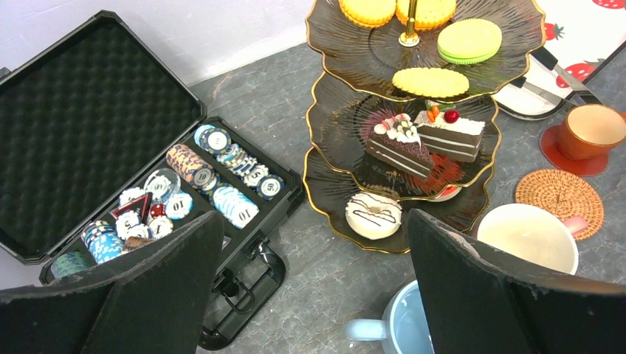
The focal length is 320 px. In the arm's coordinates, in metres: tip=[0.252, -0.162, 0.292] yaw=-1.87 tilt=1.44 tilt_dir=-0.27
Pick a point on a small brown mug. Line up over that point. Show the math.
Small brown mug: at (592, 128)
Spot straight below the gripper: (357, 313)
Gap right in the image ≈ 0.303 m
Gap up in the image ≈ 0.189 m
Image right, in the arm's axes = (cos(yaw), sin(yaw)) = (cos(-1.87), sin(-1.87)) = (-0.295, -0.956)
Image up, in the arm's axes = (-sin(yaw), cos(yaw)) = (0.956, -0.295)
Move = gap right · image right + gap up · image up = 0.303 · (-0.295, -0.956) + 0.189 · (0.956, -0.295) = (0.091, -0.345) m
Goal = tip + move = (0.252, -0.162) + (0.091, -0.345) = (0.343, -0.507) m
Distance to move = √(0.091² + (-0.345)²) = 0.357 m
Lined up already (within 0.02 m)? 0.357 ≥ 0.02, so no
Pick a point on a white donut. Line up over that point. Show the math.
White donut: at (372, 210)
Spot straight below the gripper: (357, 313)
Gap right in the image ≈ 0.029 m
Gap up in the image ≈ 0.113 m
Image right, in the arm's axes = (cos(yaw), sin(yaw)) = (cos(-1.87), sin(-1.87)) = (-0.295, -0.956)
Image up, in the arm's axes = (-sin(yaw), cos(yaw)) = (0.956, -0.295)
Move = gap right · image right + gap up · image up = 0.029 · (-0.295, -0.956) + 0.113 · (0.956, -0.295) = (0.099, -0.061) m
Goal = tip + move = (0.252, -0.162) + (0.099, -0.061) = (0.351, -0.223) m
Distance to move = √(0.099² + (-0.061)²) = 0.116 m
Lined up already (within 0.02 m)? 0.116 ≥ 0.02, so no
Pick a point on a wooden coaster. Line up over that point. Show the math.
Wooden coaster: at (553, 189)
Spot straight below the gripper: (357, 313)
Gap right in the image ≈ 0.263 m
Gap up in the image ≈ 0.138 m
Image right, in the arm's axes = (cos(yaw), sin(yaw)) = (cos(-1.87), sin(-1.87)) = (-0.295, -0.956)
Image up, in the arm's axes = (-sin(yaw), cos(yaw)) = (0.956, -0.295)
Move = gap right · image right + gap up · image up = 0.263 · (-0.295, -0.956) + 0.138 · (0.956, -0.295) = (0.054, -0.292) m
Goal = tip + move = (0.252, -0.162) + (0.054, -0.292) = (0.306, -0.454) m
Distance to move = √(0.054² + (-0.292)²) = 0.297 m
Lined up already (within 0.02 m)? 0.297 ≥ 0.02, so no
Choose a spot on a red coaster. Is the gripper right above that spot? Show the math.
Red coaster: at (583, 167)
Spot straight below the gripper: (357, 313)
Gap right in the image ≈ 0.310 m
Gap up in the image ≈ 0.167 m
Image right, in the arm's axes = (cos(yaw), sin(yaw)) = (cos(-1.87), sin(-1.87)) = (-0.295, -0.956)
Image up, in the arm's axes = (-sin(yaw), cos(yaw)) = (0.956, -0.295)
Move = gap right · image right + gap up · image up = 0.310 · (-0.295, -0.956) + 0.167 · (0.956, -0.295) = (0.068, -0.346) m
Goal = tip + move = (0.252, -0.162) + (0.068, -0.346) = (0.320, -0.508) m
Distance to move = √(0.068² + (-0.346)²) = 0.353 m
Lined up (within 0.02 m)? 0.353 ≥ 0.02, so no
